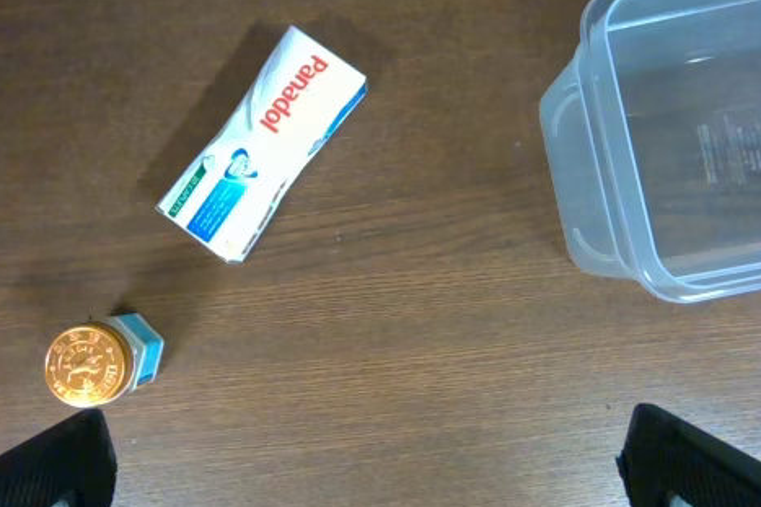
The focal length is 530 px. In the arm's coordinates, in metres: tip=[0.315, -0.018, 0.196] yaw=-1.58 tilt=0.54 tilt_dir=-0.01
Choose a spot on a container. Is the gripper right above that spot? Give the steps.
Container: pixel (717, 101)
Going straight down, the gripper lands at: (369, 338)
Gap right in the picture ≈ 0.205 m
Gap up in the picture ≈ 0.141 m
Picture right, in the arm's axes = (cos(yaw), sin(yaw)) = (cos(-1.58), sin(-1.58)) = (-0.009, -1.000)
Picture up, in the arm's axes = (-sin(yaw), cos(yaw)) = (1.000, -0.009)
Move = gap right × picture right + gap up × picture up = 0.205 × (-0.009, -1.000) + 0.141 × (1.000, -0.009) = (0.139, -0.206) m
New position = tip + move = (0.315, -0.018) + (0.139, -0.206) = (0.454, -0.224) m
Length of the move = √(0.139² + (-0.206)²) = 0.249 m
Lined up (within 0.02 m)? 0.249 ≥ 0.02, so no
